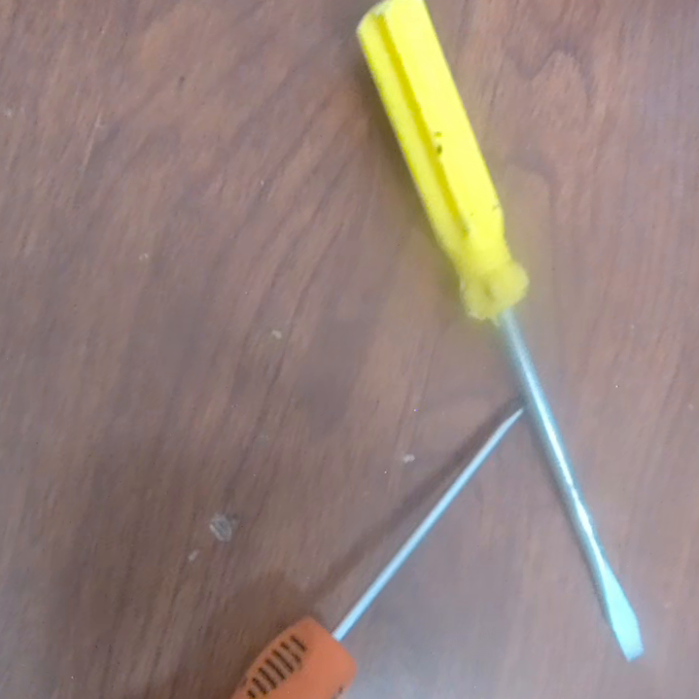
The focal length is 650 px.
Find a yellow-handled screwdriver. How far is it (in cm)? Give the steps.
Location: (399, 42)
Opposite edges: (384, 1), (634, 658)
Span in pixels = √((634 - 384)² + (658 - 1)²) = 703 px
Real span ≈ 16.3 cm
Depth = focal length × real span / span in pixels = 650 × 16.3 / 703 = 15.1 cm
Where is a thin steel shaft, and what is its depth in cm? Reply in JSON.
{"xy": [612, 597], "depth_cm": 17.0}
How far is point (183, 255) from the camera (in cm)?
14.2
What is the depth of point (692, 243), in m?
0.188
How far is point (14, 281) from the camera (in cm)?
13.2
